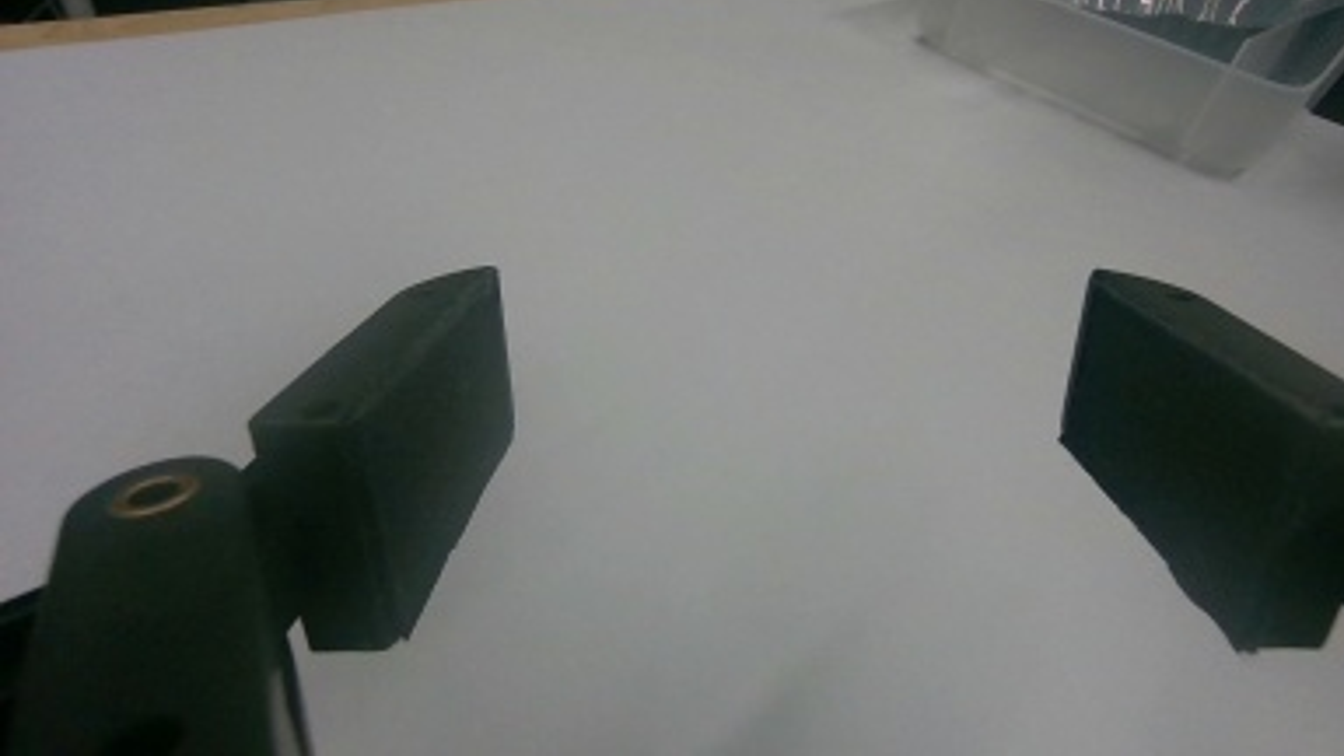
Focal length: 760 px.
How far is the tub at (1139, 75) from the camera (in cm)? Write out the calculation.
True size ≈ 21.8 cm
Edges: (923, 22), (1336, 77)
Size in pixels = sqrt((1336 - 923)^2 + (77 - 22)^2) = 417 px
Distance from the camera = focal length * true size / size in pixels = 760 * 21.8 / 417 = 39.7 cm
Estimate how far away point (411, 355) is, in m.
0.076
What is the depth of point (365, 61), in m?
0.334
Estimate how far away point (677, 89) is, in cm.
37.1
